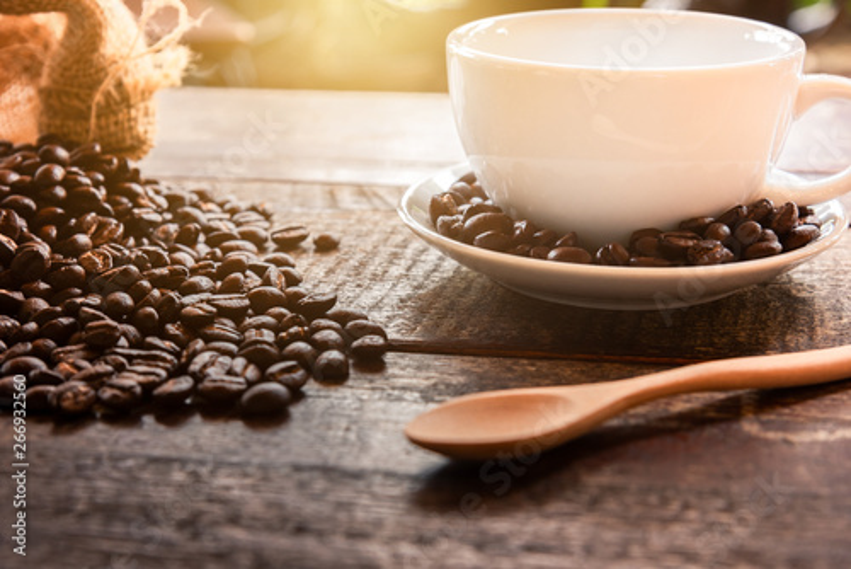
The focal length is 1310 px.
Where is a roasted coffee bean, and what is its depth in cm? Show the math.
Location: (266, 399)
Edge pixels: (240, 404), (290, 394)
Size in pixels = √((290 − 240)² + (404 − 394)²) = 51 px
True size ≈ 1.1 cm
Depth = focal length × true size ÷ size in pixels = 1310 × 1.1 ÷ 51 = 28.3 cm
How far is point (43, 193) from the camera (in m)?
0.382
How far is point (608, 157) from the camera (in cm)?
33.7
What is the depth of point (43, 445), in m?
0.287
